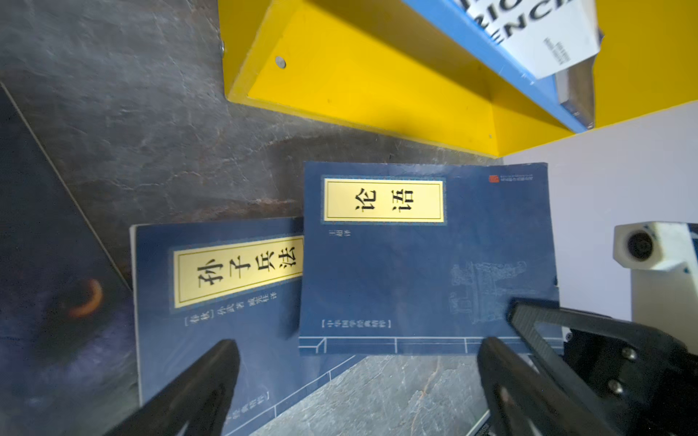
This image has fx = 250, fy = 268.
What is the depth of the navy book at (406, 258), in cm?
18.0
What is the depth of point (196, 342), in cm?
13.7
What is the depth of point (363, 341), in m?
0.17
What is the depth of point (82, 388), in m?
0.12
